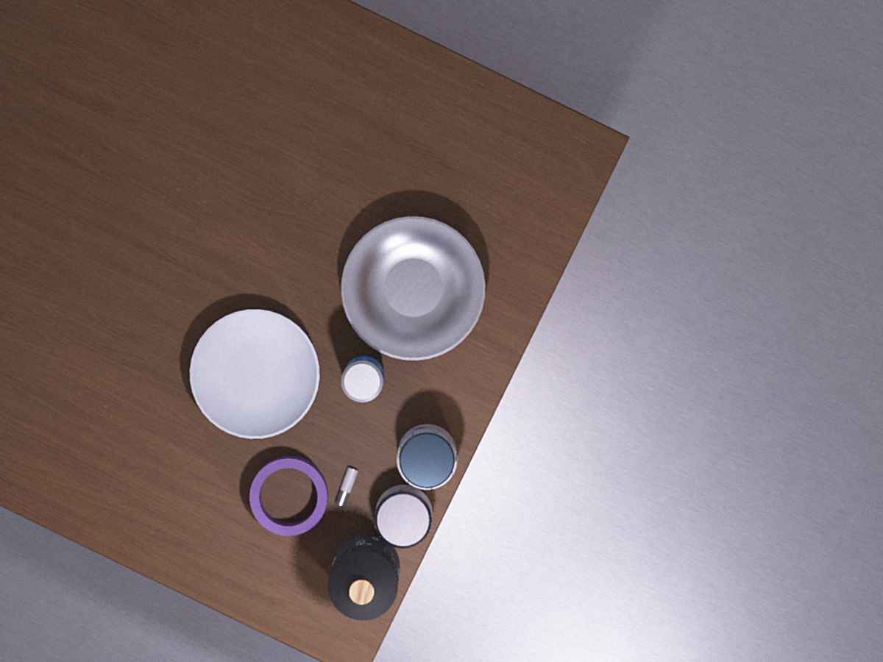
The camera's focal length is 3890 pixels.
**Question:** Work out how far the bottle at 364,577 is from the camera's viewpoint. I need it in meters. Just the number.
**Answer:** 4.80

**Question:** How far is the bowl at 254,374 from where the picture was taken? I need it in meters. Just the number.
**Answer:** 5.08

**Question:** Tell me the distance between the jar at 427,457 and the spot at pixel 408,269. I need it in meters. Just the number.
**Answer:** 0.27

**Question:** How far is the bottle at 364,577 away from the bowl at 254,374? I need it in meters. Just the number.
**Answer:** 0.40

**Question:** Estimate the real-world distance between the spot at pixel 292,331 and the spot at pixel 443,293. I need it in meters. Just the number.
**Answer:** 0.20

**Question:** From where this photo was taken, how far away is the jar at 427,457? I need it in meters. Just the number.
**Answer:** 4.95

**Question:** Along the viewing direction, how far away is the spot at pixel 443,293? I need it in meters. Just the number.
**Answer:** 5.07

**Question:** What's the depth to the spot at pixel 292,331? I need it in meters. Just the number.
**Answer:** 5.05

